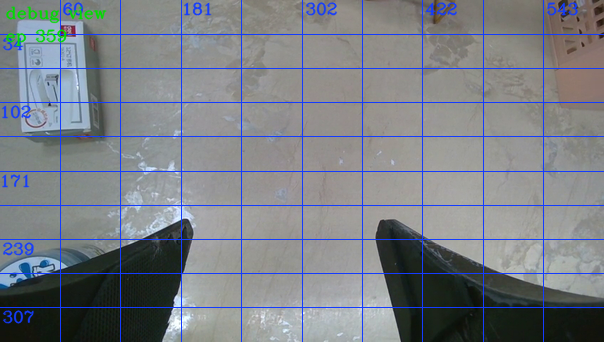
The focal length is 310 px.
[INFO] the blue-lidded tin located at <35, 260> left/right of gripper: Left
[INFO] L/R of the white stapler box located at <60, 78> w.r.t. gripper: Left
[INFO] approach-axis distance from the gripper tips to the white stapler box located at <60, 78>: 6.8 inches
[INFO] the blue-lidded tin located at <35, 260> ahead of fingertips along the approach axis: 1.0 inches
